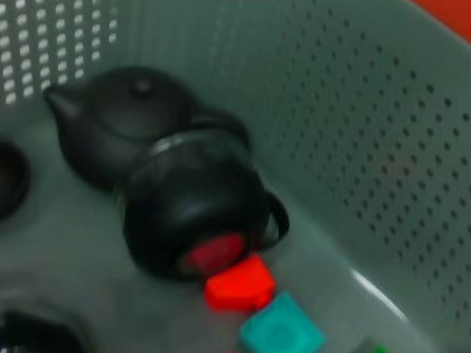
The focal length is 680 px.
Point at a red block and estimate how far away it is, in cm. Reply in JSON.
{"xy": [238, 281], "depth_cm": 36.0}
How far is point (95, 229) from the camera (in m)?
0.372
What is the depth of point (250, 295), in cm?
35.6
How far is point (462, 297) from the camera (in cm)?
34.9
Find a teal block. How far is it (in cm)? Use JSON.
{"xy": [282, 332], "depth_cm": 35.5}
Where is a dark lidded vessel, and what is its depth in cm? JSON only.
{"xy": [201, 210], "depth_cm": 31.7}
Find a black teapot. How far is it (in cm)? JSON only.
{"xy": [120, 121], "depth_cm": 36.1}
